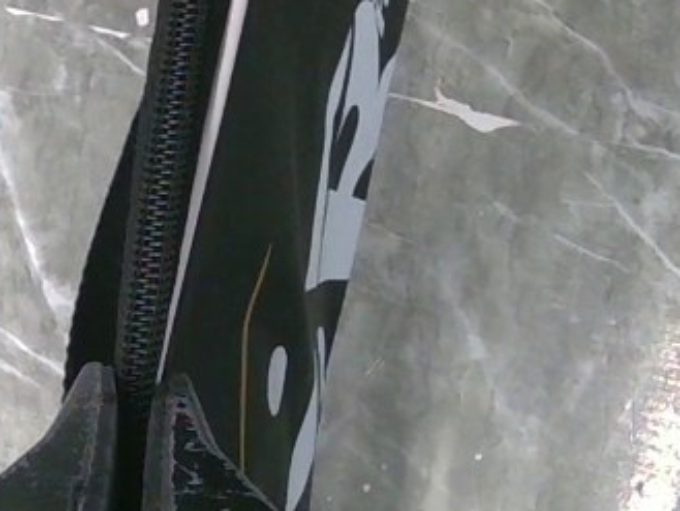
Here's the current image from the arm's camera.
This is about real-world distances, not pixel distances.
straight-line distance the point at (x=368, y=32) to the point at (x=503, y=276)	0.125 m.
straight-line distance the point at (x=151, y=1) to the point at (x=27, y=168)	0.087 m.
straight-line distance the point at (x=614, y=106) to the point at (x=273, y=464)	0.202 m.
